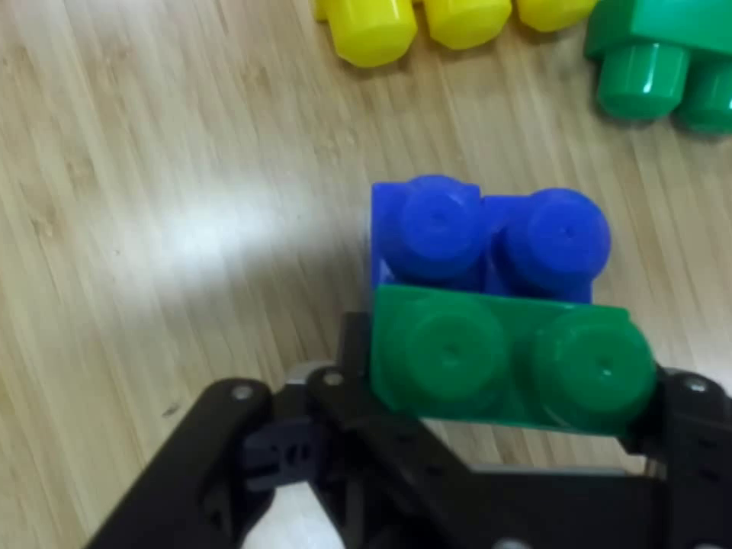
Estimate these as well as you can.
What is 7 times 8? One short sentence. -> Seven times eight is 56.
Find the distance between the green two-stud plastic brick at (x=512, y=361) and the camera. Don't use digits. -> thirteen centimetres
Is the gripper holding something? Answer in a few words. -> Yes, a green brick.
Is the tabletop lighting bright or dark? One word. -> Bright
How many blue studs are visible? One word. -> Two
